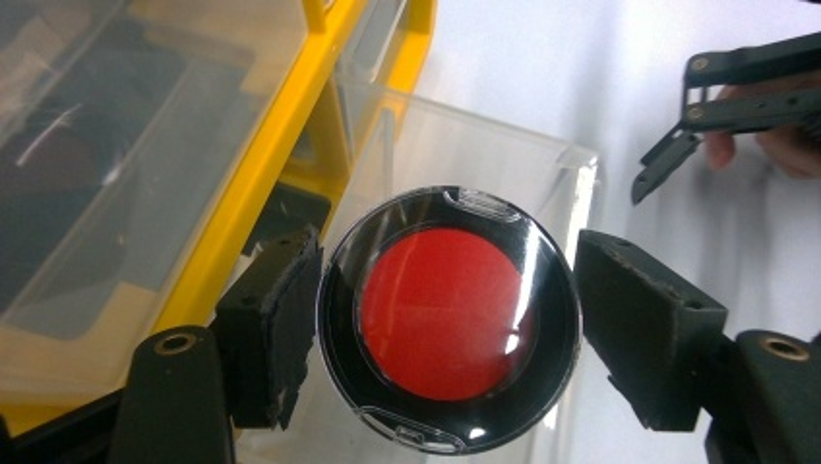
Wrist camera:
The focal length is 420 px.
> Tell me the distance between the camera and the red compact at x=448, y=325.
around 85 mm
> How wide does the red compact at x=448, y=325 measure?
around 52 mm
